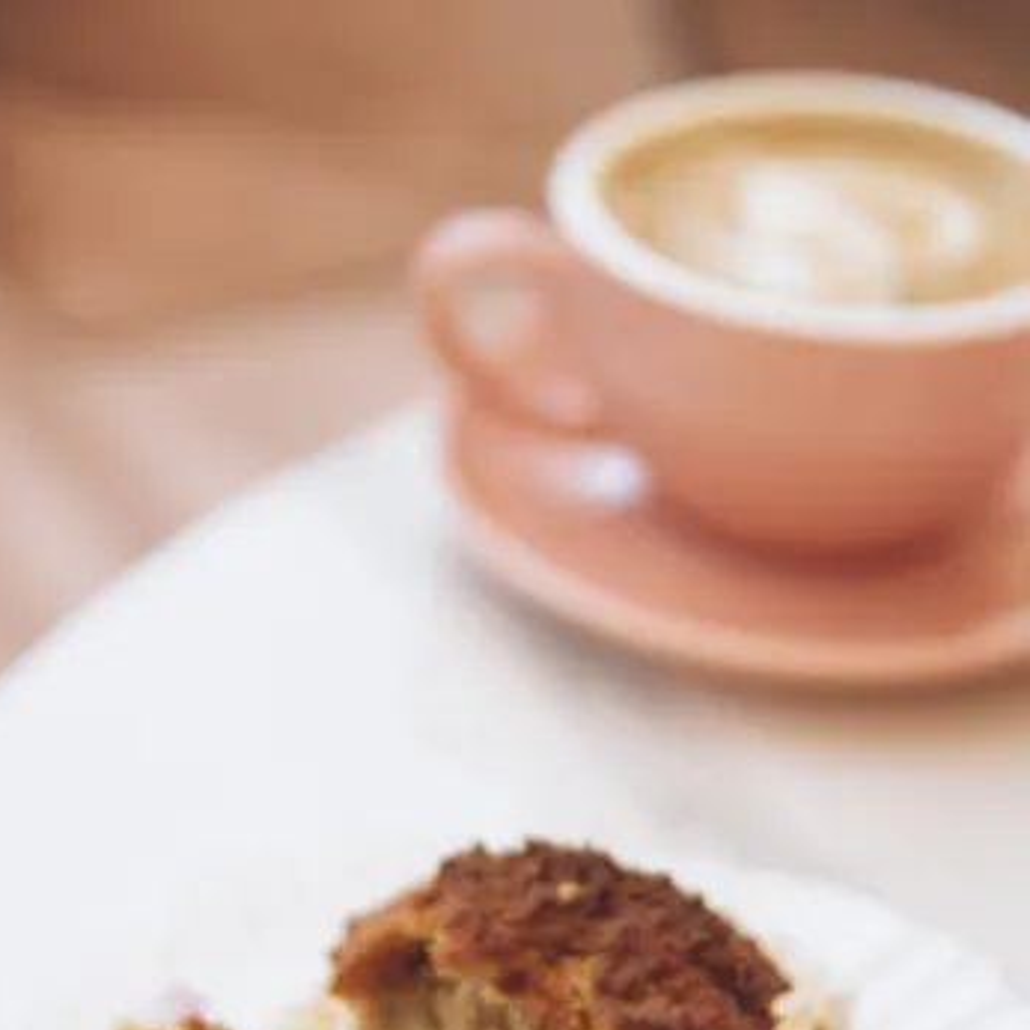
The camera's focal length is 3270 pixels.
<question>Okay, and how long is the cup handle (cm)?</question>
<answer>4.6 centimetres</answer>
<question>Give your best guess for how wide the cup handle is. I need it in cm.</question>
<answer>3.1 centimetres</answer>
